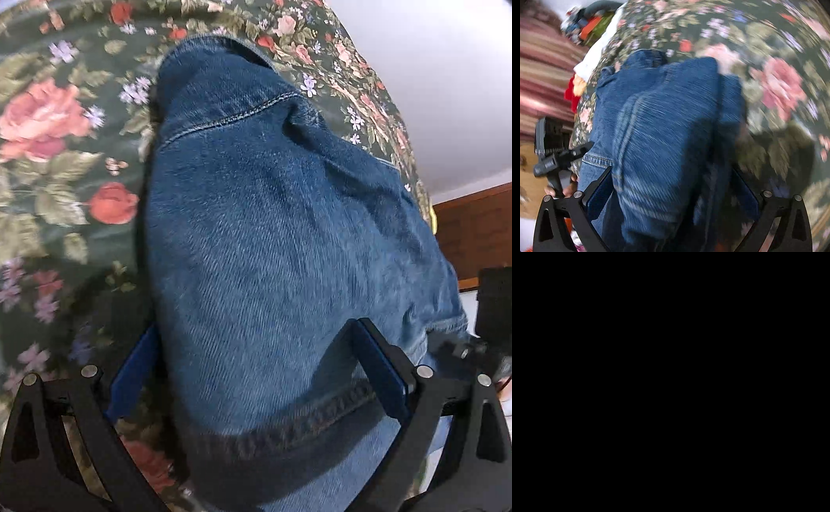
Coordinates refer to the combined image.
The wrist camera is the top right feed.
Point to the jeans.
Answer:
(666,123)

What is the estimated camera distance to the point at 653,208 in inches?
2.55

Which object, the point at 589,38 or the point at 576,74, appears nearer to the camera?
the point at 576,74

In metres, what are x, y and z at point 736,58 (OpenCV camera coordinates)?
(0.060, -0.065, 0.102)

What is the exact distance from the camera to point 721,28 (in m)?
0.103

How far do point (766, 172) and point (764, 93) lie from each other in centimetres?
6.8

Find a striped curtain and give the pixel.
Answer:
(534, 81)

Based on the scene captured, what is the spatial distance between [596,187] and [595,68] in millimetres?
442

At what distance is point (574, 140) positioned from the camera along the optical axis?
33.2cm

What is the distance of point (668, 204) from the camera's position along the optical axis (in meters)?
0.066

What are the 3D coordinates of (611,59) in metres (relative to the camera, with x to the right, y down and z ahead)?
(-0.189, -0.200, 0.317)

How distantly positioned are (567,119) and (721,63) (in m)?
1.992

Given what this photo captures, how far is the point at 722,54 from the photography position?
109mm

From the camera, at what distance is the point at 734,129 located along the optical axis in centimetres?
8.5

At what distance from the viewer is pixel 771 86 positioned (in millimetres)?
87

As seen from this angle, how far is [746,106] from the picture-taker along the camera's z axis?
10.1cm

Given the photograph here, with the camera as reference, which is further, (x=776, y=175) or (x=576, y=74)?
(x=576, y=74)

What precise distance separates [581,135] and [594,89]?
15.7 cm

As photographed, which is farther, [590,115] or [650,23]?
[590,115]
